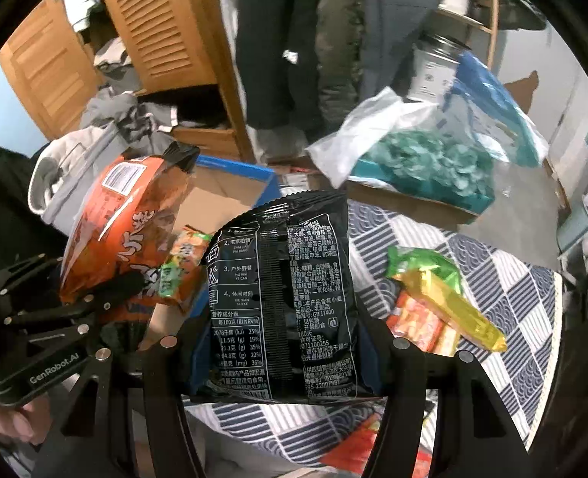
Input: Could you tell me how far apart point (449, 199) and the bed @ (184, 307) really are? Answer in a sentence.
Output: I'd need a view that shows the bed, and this one doesn't.
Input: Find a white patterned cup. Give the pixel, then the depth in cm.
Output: I can't answer that: there isn't a white patterned cup in the photo.
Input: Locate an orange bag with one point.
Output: (118, 227)
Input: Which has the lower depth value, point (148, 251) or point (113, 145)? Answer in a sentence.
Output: Pretty sure it's point (148, 251).
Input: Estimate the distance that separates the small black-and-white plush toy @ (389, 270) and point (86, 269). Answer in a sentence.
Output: I can't tell, because I don't see any small black-and-white plush toy.
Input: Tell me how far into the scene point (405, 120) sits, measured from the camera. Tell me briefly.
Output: Close to 43.9 cm.
